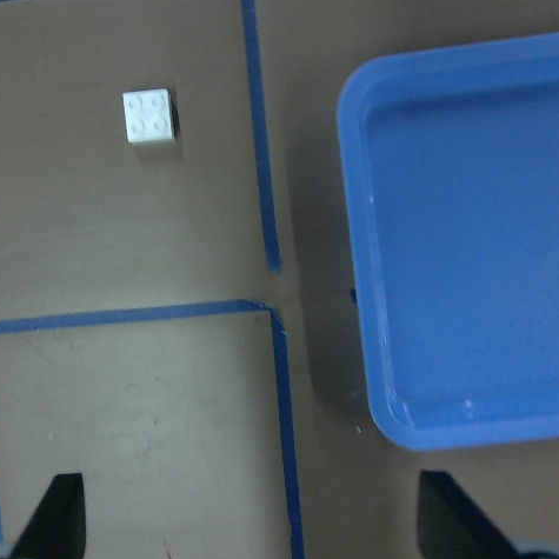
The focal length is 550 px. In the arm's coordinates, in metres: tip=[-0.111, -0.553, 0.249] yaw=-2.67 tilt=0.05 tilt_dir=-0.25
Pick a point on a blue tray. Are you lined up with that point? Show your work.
Blue tray: at (463, 138)
Where the gripper would land: (243, 330)
Offset right in the image ~ 0.160 m
Offset up in the image ~ 0.140 m
Image right, in the arm's axes = (cos(yaw), sin(yaw)) = (cos(-2.67), sin(-2.67)) = (-0.891, -0.454)
Image up, in the arm's axes = (-sin(yaw), cos(yaw)) = (0.454, -0.891)
Move = offset right * image right + offset up * image up = 0.160 * (-0.891, -0.454) + 0.140 * (0.454, -0.891) = (-0.079, -0.197) m
Goal = tip + move = (-0.111, -0.553) + (-0.079, -0.197) = (-0.190, -0.750) m
Distance to move = sqrt((-0.079)**2 + (-0.197)**2) = 0.212 m
Lined up (within 0.02 m)? 0.212 >= 0.02, so no
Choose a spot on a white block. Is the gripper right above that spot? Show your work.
White block: at (146, 106)
Where the gripper would land: (243, 330)
Offset right in the image ~ -0.068 m
Offset up in the image ~ 0.167 m
Image right, in the arm's axes = (cos(yaw), sin(yaw)) = (cos(-2.67), sin(-2.67)) = (-0.891, -0.454)
Image up, in the arm's axes = (-sin(yaw), cos(yaw)) = (0.454, -0.891)
Move = offset right * image right + offset up * image up = -0.068 * (-0.891, -0.454) + 0.167 * (0.454, -0.891) = (0.136, -0.118) m
Goal = tip + move = (-0.111, -0.553) + (0.136, -0.118) = (0.025, -0.671) m
Distance to move = sqrt(0.136**2 + (-0.118)**2) = 0.180 m
Lined up (within 0.02 m)? 0.180 >= 0.02, so no
